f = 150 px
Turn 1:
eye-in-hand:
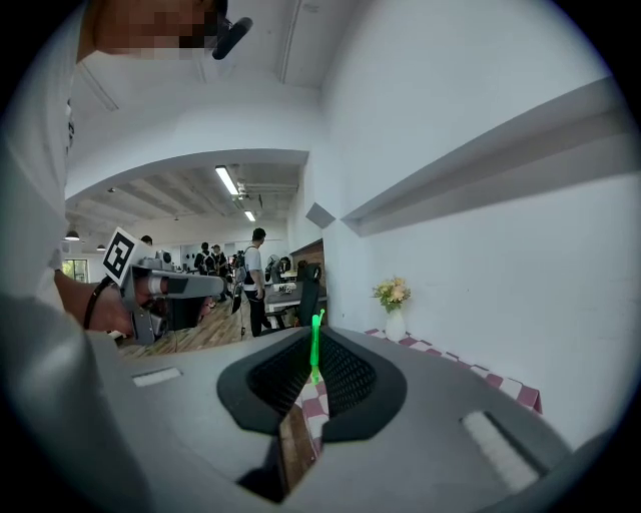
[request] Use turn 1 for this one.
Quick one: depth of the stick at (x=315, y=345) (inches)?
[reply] 4.1
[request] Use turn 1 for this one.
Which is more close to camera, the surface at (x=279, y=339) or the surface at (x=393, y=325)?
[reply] surface at (x=279, y=339)
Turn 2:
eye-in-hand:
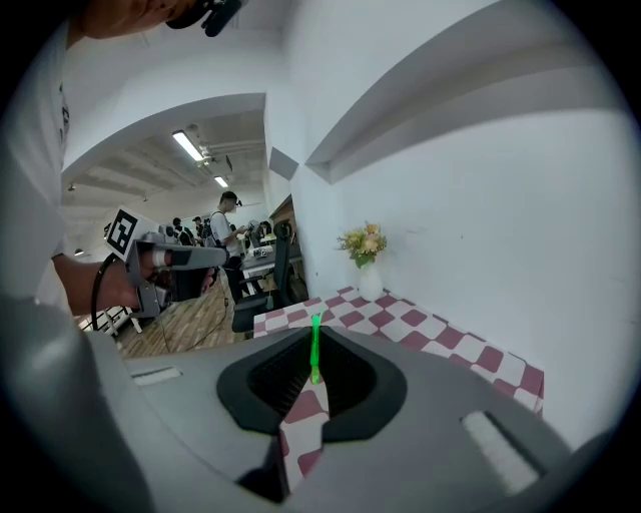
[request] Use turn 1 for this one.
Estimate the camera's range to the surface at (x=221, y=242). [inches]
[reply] 201.8
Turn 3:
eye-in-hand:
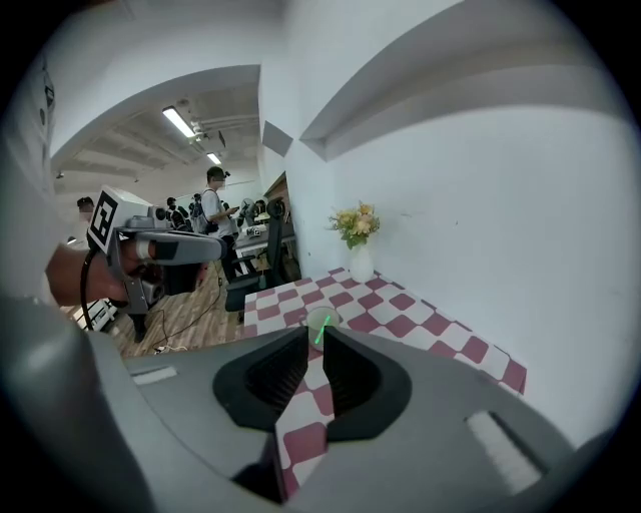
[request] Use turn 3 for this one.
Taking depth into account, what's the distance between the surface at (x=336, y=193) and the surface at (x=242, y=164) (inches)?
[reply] 213.3
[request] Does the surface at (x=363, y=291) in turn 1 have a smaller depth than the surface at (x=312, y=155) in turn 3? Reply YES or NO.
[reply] NO
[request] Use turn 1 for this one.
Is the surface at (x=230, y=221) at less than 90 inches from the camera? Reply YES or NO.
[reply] NO
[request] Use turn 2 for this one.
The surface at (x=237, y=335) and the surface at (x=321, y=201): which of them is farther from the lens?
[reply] surface at (x=237, y=335)
